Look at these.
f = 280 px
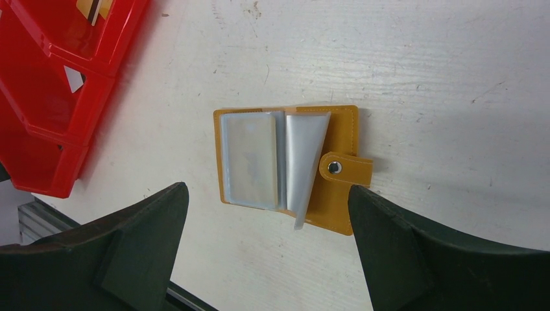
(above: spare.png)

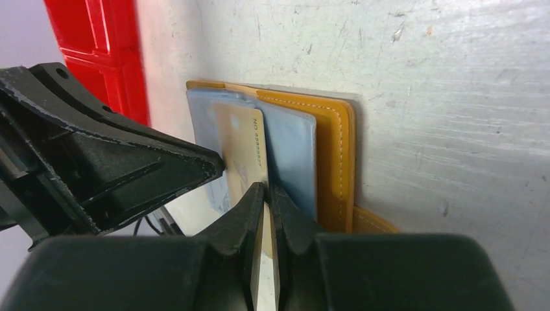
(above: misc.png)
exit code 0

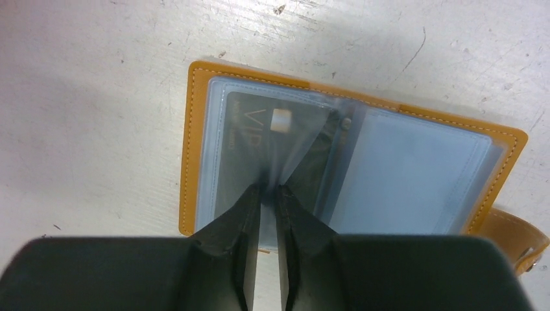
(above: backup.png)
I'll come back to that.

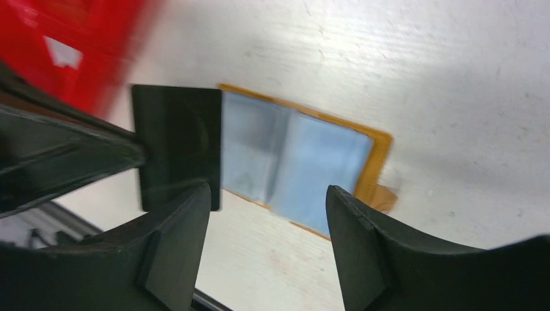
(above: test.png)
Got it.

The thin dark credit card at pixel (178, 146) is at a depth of 0.174 meters.
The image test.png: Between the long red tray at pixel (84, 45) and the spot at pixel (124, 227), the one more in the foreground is the spot at pixel (124, 227).
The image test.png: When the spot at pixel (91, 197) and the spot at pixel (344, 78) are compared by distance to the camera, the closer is the spot at pixel (344, 78).
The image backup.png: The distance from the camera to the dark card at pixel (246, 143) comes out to 0.145 meters.
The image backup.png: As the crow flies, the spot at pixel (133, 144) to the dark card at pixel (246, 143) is 0.067 meters.
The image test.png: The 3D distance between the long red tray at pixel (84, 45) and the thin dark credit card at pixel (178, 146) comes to 0.182 meters.
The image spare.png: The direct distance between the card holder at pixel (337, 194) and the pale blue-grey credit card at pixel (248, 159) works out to 0.094 meters.
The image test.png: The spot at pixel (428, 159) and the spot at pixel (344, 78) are 0.085 meters apart.
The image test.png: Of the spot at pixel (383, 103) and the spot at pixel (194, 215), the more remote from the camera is the spot at pixel (383, 103).
